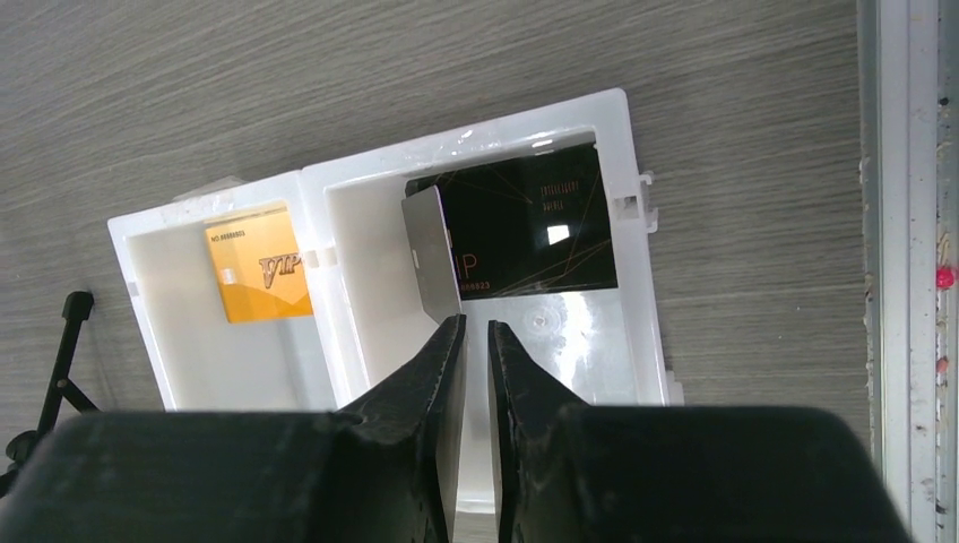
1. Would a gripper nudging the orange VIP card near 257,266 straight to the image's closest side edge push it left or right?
left
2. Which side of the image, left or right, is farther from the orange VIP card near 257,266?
right
